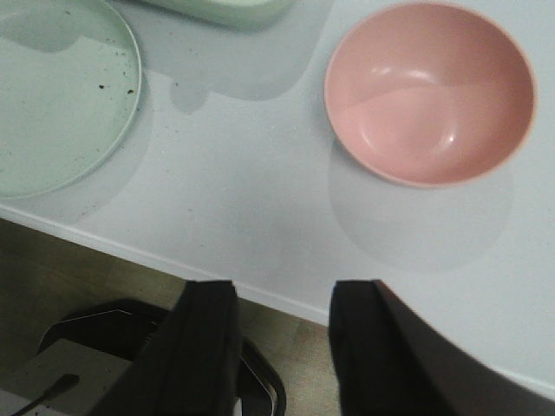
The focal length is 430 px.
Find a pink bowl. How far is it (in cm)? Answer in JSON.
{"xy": [430, 95], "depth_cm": 33.2}
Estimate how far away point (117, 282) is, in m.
1.16
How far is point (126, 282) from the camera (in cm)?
115.4
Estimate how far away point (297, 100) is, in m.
0.35
